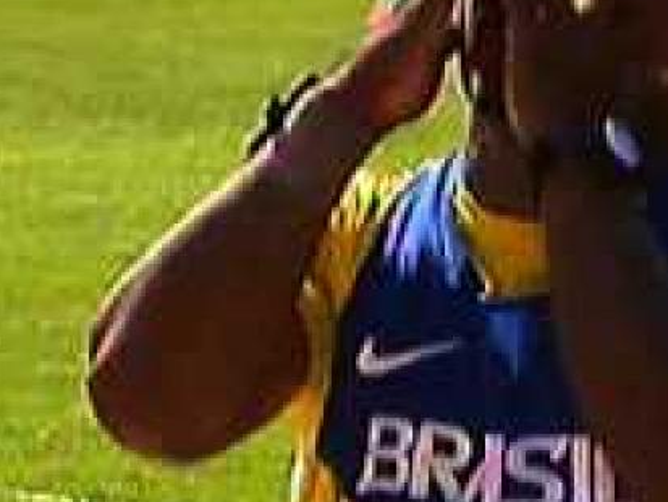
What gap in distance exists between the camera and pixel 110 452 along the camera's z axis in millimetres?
9874

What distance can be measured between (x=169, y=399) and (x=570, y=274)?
0.36m

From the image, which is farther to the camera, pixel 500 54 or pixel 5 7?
pixel 5 7

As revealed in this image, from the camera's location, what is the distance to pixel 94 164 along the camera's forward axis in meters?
15.8

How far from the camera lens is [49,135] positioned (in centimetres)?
1686

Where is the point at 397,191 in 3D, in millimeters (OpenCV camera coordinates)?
(47, -44, 3021)

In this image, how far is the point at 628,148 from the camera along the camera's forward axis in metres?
2.77

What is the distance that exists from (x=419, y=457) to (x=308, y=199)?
22 centimetres

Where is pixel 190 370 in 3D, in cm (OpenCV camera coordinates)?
(-11, 9, 293)

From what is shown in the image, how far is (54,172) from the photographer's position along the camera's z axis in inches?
611

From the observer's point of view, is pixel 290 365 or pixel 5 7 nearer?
pixel 290 365

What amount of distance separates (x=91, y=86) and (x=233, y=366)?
16.0m

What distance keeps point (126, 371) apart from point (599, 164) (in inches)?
16.3

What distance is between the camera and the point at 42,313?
1213 centimetres

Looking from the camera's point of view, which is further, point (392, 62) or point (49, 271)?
point (49, 271)

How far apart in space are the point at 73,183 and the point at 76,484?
579cm

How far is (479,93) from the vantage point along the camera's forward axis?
278cm

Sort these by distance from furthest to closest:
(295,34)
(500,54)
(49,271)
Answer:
(295,34)
(49,271)
(500,54)

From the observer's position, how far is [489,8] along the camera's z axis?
2.73 meters

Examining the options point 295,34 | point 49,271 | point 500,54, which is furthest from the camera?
point 295,34

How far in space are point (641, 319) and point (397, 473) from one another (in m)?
0.29

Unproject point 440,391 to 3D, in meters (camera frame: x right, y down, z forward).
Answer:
(0.08, 0.10, 2.90)

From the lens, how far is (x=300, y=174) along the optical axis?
2.83 meters
